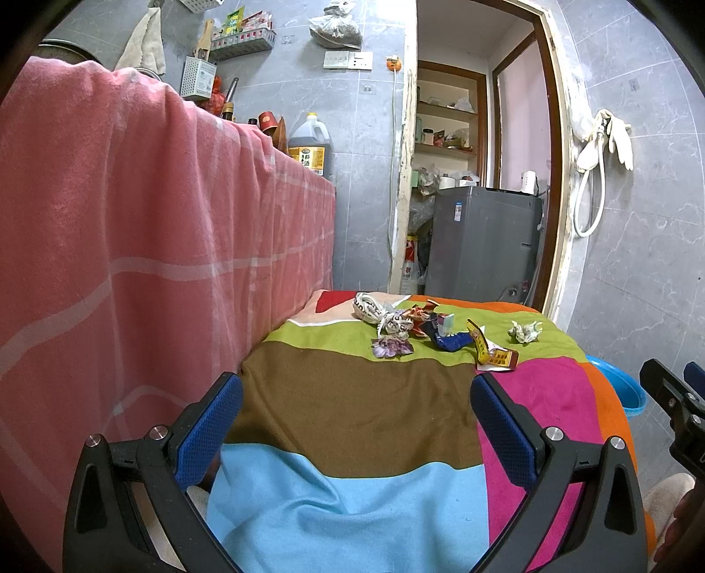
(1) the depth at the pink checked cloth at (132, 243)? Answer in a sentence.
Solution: Seen from the camera, the pink checked cloth at (132, 243) lies at a depth of 10.7 cm.
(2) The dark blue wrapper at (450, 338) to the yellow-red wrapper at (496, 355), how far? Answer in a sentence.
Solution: The vector from the dark blue wrapper at (450, 338) to the yellow-red wrapper at (496, 355) has a length of 7.7 cm.
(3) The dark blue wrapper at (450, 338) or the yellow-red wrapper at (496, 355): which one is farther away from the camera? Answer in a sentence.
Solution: Ranking the dark blue wrapper at (450, 338) and the yellow-red wrapper at (496, 355) by depth, the farther comes out as the dark blue wrapper.
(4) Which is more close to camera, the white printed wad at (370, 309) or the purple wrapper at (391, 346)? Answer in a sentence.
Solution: The white printed wad at (370, 309) and the purple wrapper at (391, 346) differ in depth, and the closer of them is the purple wrapper.
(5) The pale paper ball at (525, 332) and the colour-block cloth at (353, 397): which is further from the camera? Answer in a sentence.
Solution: Comparing how far the pale paper ball at (525, 332) and the colour-block cloth at (353, 397) are from the camera, the farther is the pale paper ball.
